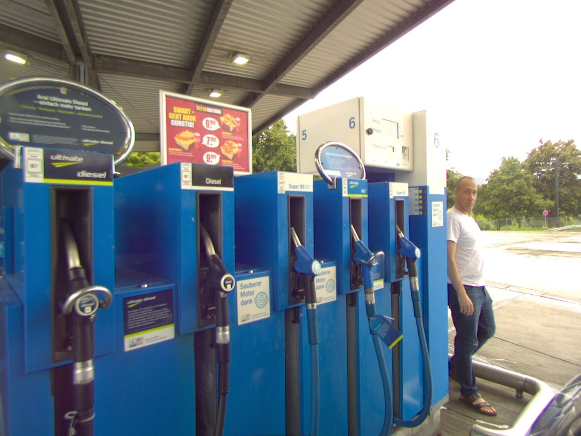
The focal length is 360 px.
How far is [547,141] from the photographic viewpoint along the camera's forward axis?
53.3m

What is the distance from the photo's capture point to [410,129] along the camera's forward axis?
2.10 meters

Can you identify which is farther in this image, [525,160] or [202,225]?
[525,160]

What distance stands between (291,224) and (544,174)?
59079mm

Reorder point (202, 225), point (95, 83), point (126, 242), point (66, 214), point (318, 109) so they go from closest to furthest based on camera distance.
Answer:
point (95, 83) < point (66, 214) < point (202, 225) < point (318, 109) < point (126, 242)

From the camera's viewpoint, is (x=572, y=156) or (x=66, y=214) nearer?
(x=66, y=214)

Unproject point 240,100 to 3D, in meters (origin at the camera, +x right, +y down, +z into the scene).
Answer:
(-0.20, -0.44, 1.41)

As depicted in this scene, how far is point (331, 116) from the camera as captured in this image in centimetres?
202

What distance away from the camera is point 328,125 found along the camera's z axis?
81.0 inches

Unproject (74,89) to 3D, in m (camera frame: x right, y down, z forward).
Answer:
(-0.62, -0.35, 1.01)

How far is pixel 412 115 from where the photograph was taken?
6.91 ft

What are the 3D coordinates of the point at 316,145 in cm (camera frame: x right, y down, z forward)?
(15, -40, 205)

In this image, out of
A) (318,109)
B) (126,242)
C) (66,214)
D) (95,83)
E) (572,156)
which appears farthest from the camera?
(572,156)

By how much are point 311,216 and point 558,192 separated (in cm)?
6037

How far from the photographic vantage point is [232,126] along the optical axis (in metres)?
1.54

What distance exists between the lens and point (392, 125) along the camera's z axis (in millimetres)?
2092

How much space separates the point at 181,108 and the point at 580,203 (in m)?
61.1

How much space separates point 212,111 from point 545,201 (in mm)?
56782

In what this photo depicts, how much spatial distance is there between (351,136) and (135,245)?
1.49 meters

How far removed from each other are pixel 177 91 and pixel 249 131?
0.34 m

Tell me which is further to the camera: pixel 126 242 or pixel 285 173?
pixel 126 242

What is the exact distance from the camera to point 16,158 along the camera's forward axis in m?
1.98

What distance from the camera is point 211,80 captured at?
1480mm
